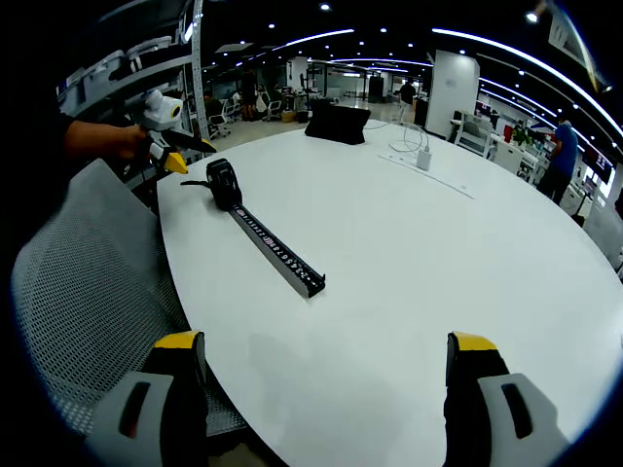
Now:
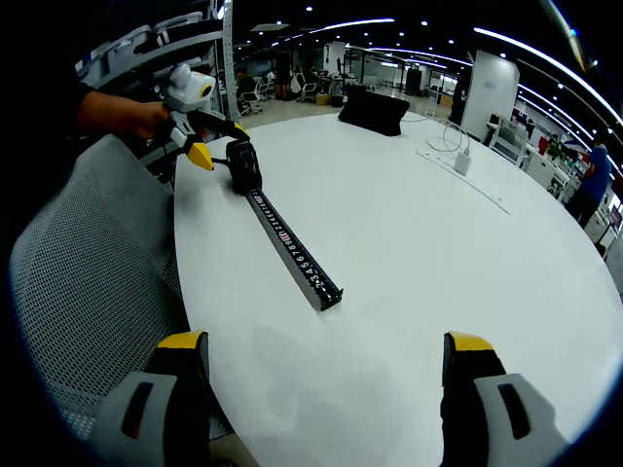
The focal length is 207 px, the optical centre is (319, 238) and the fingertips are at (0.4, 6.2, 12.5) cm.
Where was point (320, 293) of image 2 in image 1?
[306, 282]
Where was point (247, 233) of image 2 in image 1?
[234, 243]
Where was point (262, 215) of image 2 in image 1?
[246, 225]
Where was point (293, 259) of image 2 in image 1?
[278, 258]
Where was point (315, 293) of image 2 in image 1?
[302, 282]
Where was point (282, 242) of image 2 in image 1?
[267, 245]
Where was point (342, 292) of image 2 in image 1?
[324, 278]
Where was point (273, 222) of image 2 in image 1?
[256, 230]
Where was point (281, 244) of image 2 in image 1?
[266, 247]
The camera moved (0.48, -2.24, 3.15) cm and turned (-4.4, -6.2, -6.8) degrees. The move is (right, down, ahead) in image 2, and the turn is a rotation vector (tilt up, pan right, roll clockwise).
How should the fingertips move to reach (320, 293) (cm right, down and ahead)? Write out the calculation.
Match in image 1: (306, 282)
Lens distortion: small
Without the rotation = (306, 282) rotated by (4.4, 6.2, 6.8) degrees = (324, 265)
Disparity in y = 265 − 293 = -28 px
Pixels from centre = 265 − 238 = 27 px
Depth = (focal length × move down − pixels from centre × move ahead) / disparity = (207 × (-2.24) − 27 × 3.15) / (-28) = (-463.68 − 85.05) / (-28) = -548.73 / (-28) = 19.6 cm
Right of the camera = (x − centre x) × depth / focal length = (320 − 319) × 19.6 / 207 = 0.1 cm
Down from the camera = (y − centre y) × depth / focal length = (293 − 238) × 19.6 / 207 = 5.2 cm
From the fingertips = (right, down, depth) − fingertips = (0.1, 5.2, 19.6) − (0.4, 6.2, 12.5) = (-0.3, -1.0, 7.1) cm
Between the fingers? no
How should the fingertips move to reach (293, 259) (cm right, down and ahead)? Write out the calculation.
Match in image 1: (278, 258)
Lens distortion: small
Without the rotation = (278, 258) rotated by (4.4, 6.2, 6.8) degrees = (300, 238)
Disparity in y = 238 − 259 = -21 px
Pixels from centre = 238 − 238 = 0 px
Depth = (focal length × move down − pixels from centre × move ahead) / disparity = (207 × (-2.24) − 0 × 3.15) / (-21) = (-463.68 − 0) / (-21) = -463.68 / (-21) = 22.1 cm
Right of the camera = (x − centre x) × depth / focal length = (293 − 319) × 22.1 / 207 = -2.8 cm
Down from the camera = (y − centre y) × depth / focal length = (259 − 238) × 22.1 / 207 = 2.2 cm
From the fingertips = (right, down, depth) − fingertips = (-2.8, 2.2, 22.1) − (0.4, 6.2, 12.5) = (-3.2, -4.0, 9.6) cm
Between the fingers? no
